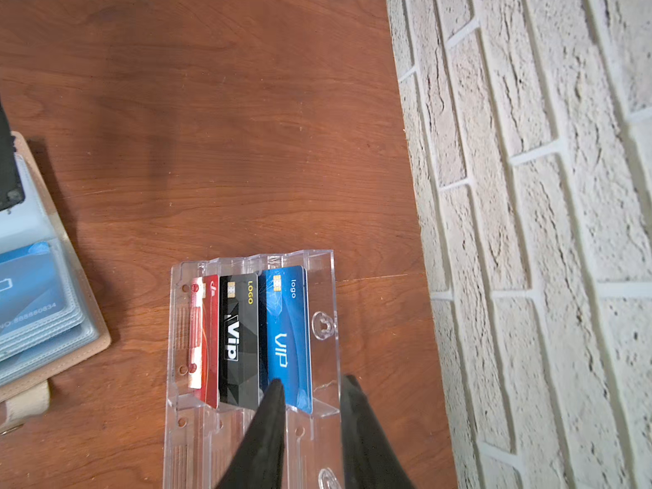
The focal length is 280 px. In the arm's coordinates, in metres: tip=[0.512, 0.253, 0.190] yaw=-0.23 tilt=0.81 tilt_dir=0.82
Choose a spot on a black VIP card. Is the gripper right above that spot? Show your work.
Black VIP card: pixel (238, 335)
Spot straight below the gripper: (317, 394)
Gap right in the image ~ 0.000 m
Gap up in the image ~ 0.006 m
Image right, in the arm's axes = (cos(yaw), sin(yaw)) = (cos(-0.23), sin(-0.23)) = (0.974, -0.228)
Image up, in the arm's axes = (-sin(yaw), cos(yaw)) = (0.228, 0.974)
Move = gap right * image right + gap up * image up = 0.000 * (0.974, -0.228) + 0.006 * (0.228, 0.974) = (0.001, 0.006) m
Goal = tip + move = (0.512, 0.253) + (0.001, 0.006) = (0.513, 0.259) m
Distance to move = sqrt(0.001**2 + 0.006**2) = 0.006 m
Lined up (within 0.02 m)? 0.006 < 0.02, so yes
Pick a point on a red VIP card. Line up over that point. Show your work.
Red VIP card: pixel (211, 335)
Spot straight below the gripper: (317, 394)
Gap right in the image ~ -0.016 m
Gap up in the image ~ 0.004 m
Image right, in the arm's axes = (cos(yaw), sin(yaw)) = (cos(-0.23), sin(-0.23)) = (0.974, -0.228)
Image up, in the arm's axes = (-sin(yaw), cos(yaw)) = (0.228, 0.974)
Move = gap right * image right + gap up * image up = -0.016 * (0.974, -0.228) + 0.004 * (0.228, 0.974) = (-0.015, 0.008) m
Goal = tip + move = (0.512, 0.253) + (-0.015, 0.008) = (0.497, 0.261) m
Distance to move = sqrt((-0.015)**2 + 0.008**2) = 0.017 m
Already lined up (within 0.02 m)? 0.017 < 0.02, so yes
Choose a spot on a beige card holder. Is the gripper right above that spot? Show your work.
Beige card holder: pixel (76, 335)
Spot straight below the gripper: (317, 394)
Gap right in the image ~ -0.101 m
Gap up in the image ~ 0.006 m
Image right, in the arm's axes = (cos(yaw), sin(yaw)) = (cos(-0.23), sin(-0.23)) = (0.974, -0.228)
Image up, in the arm's axes = (-sin(yaw), cos(yaw)) = (0.228, 0.974)
Move = gap right * image right + gap up * image up = -0.101 * (0.974, -0.228) + 0.006 * (0.228, 0.974) = (-0.097, 0.029) m
Goal = tip + move = (0.512, 0.253) + (-0.097, 0.029) = (0.415, 0.282) m
Distance to move = sqrt((-0.097)**2 + 0.029**2) = 0.101 m
Lined up (within 0.02 m)? 0.101 >= 0.02, so no
